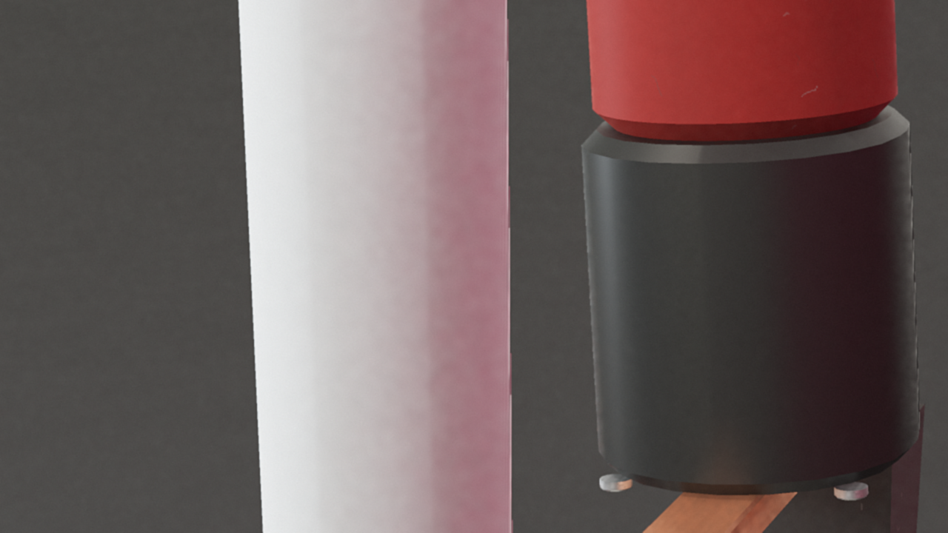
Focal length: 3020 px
Prompt: Please tell me the depth of the spot at pixel [202, 80] as seen from the camera.
Response: approximately 9.1 feet

Prompt: So how far is the spot at pixel [928, 355] from the spot at pixel [694, 298]?
Response: approximately 4.3 feet

Prompt: Am I right that the spot at pixel [255, 272] is closer to the camera than the spot at pixel [110, 397], or not? Return a boolean.
Response: true

